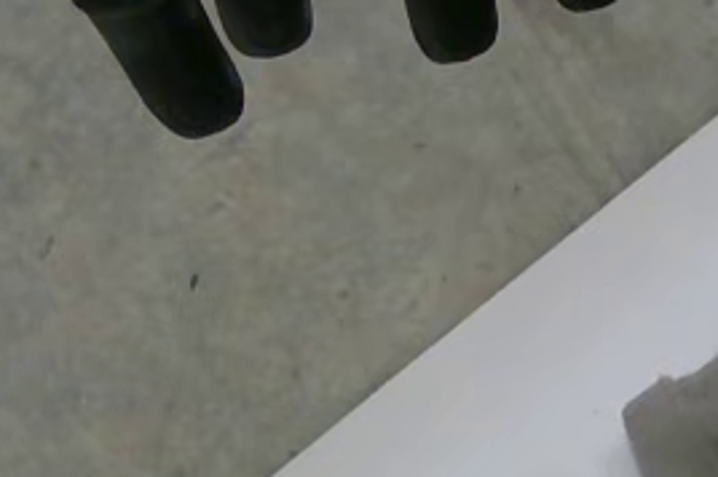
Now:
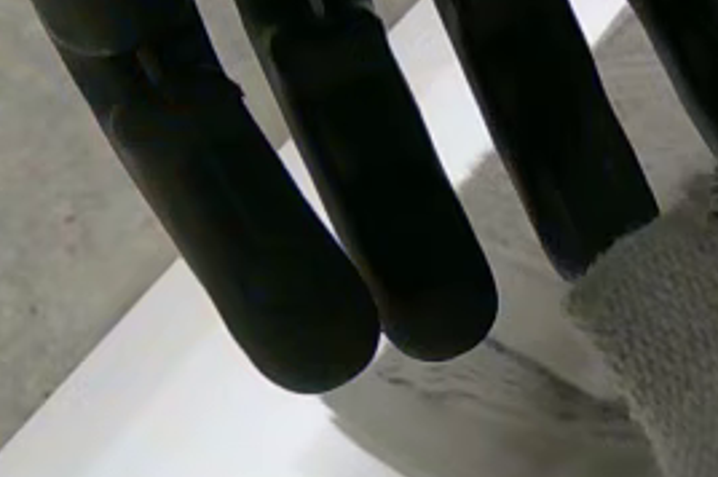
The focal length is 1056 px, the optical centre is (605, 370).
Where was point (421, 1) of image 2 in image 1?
[708, 129]
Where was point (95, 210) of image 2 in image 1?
[368, 289]
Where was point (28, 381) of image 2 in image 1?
[277, 441]
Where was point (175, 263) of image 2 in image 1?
[430, 351]
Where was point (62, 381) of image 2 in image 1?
[307, 446]
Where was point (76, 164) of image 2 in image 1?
[360, 244]
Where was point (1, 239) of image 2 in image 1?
[281, 305]
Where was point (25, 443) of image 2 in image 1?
out of view
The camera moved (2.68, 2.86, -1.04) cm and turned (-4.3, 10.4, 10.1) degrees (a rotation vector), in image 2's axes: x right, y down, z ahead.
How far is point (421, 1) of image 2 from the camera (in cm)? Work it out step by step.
In image 1: (708, 129)
Lens distortion: small
Corrected for the turn = (708, 129) rotated by (4.3, -10.4, -10.1) degrees = (465, 46)
Parallax in y = 46 - 1 = 45 px
Pixels from centre = 46 - 370 = -324 px
Depth = (focal length * move down - pixels from centre * move ahead) / parallax = (1056 * 2.86 - (-324) * (-1.04)) / 45 = (3020.16 - 336.96) / 45 = 2683.2 / 45 = 59.6 cm
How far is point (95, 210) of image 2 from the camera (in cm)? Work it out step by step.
In image 1: (368, 289)
Lens distortion: small
Corrected for the turn = (368, 289) rotated by (4.3, -10.4, -10.1) degrees = (135, 265)
Parallax in y = 265 - 210 = 55 px
Pixels from centre = 265 - 370 = -105 px
Depth = (focal length * move down - pixels from centre * move ahead) / parallax = (1056 * 2.86 - (-105) * (-1.04)) / 55 = (3020.16 - 109.2) / 55 = 2910.96 / 55 = 52.9 cm
